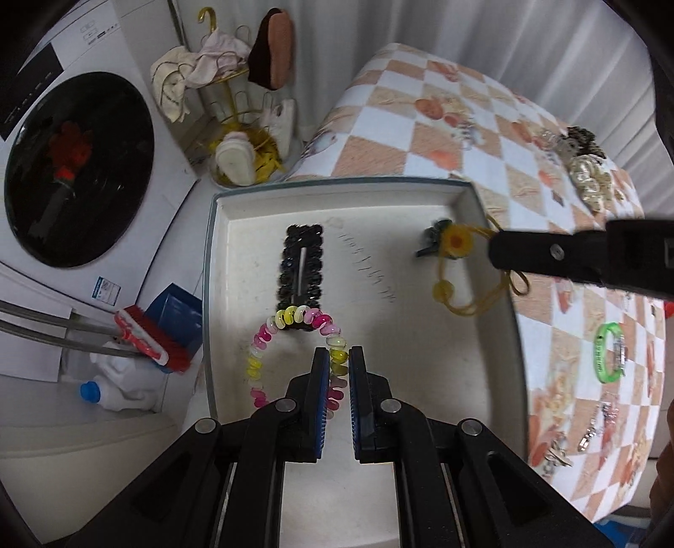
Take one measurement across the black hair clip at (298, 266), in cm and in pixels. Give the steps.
True size ≈ 3.0 cm
Endpoints: (280, 266), (321, 267)
Size in the image = √((321 − 280)² + (267 − 266)²) = 41 px
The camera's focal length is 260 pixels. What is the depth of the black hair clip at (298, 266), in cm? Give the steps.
Depth = focal length × true size ÷ size in the image = 260 × 3.0 ÷ 41 = 19.0 cm
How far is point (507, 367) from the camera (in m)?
0.16
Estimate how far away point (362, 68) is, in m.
0.31
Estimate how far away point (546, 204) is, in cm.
24.1
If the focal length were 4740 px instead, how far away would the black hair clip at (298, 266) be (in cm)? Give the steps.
Depth = focal length × true size ÷ size in the image = 4740 × 3.0 ÷ 41 = 346.8 cm
